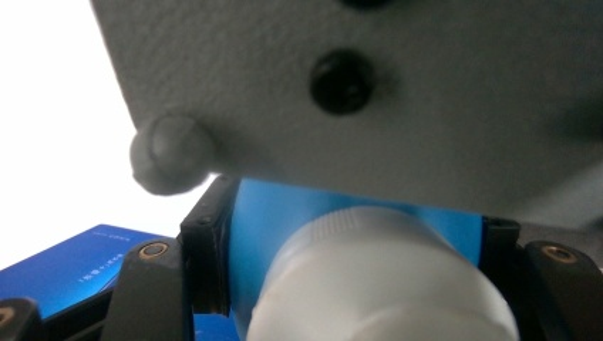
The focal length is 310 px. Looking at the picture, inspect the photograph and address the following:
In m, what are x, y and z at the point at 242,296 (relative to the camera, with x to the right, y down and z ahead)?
(-0.018, 0.038, 0.093)

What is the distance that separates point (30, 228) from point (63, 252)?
0.465 ft

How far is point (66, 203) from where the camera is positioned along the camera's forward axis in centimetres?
39.3

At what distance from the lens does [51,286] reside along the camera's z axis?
26.6 centimetres

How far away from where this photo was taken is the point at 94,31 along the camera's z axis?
0.34 meters

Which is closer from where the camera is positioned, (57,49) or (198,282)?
(198,282)

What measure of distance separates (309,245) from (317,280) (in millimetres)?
11

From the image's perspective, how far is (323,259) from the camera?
0.213 ft

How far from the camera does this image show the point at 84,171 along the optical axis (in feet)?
1.25

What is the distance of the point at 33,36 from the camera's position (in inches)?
13.75

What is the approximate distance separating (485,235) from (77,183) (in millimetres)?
448

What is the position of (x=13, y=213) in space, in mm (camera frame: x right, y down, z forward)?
(-380, 56, 404)

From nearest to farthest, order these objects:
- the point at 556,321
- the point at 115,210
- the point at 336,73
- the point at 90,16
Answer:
the point at 336,73, the point at 556,321, the point at 90,16, the point at 115,210

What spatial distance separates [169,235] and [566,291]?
0.39 metres

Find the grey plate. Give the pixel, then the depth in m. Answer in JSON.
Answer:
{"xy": [356, 85], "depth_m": 0.037}

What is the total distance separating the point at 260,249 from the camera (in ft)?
0.29

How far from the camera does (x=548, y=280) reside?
7.3 cm

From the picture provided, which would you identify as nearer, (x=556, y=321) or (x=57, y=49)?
(x=556, y=321)
